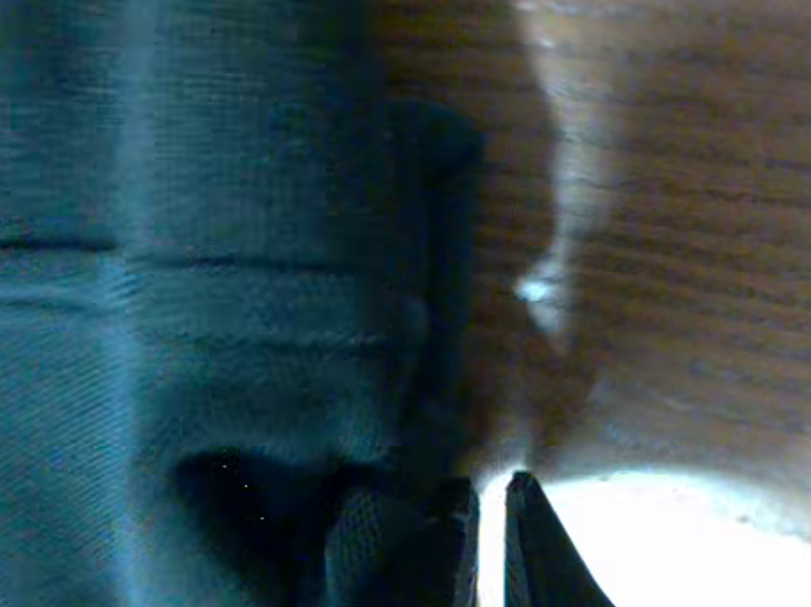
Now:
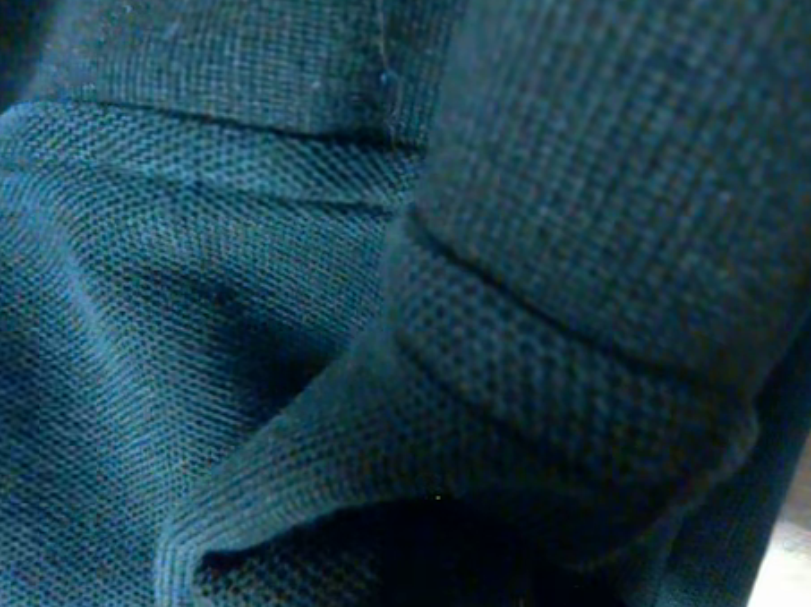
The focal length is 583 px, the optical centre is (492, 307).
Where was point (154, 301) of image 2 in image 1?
out of view
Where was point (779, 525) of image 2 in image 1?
hidden
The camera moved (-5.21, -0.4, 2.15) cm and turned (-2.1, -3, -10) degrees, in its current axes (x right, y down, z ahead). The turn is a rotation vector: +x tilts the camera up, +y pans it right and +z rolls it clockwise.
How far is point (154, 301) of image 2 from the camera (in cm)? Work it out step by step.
Same point in image 1: out of view, so can't triangulate
Estimated depth: about 9.7 cm
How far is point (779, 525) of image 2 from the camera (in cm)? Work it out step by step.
Same point in image 1: hidden, so can't triangulate
Estimated depth: about 8.8 cm
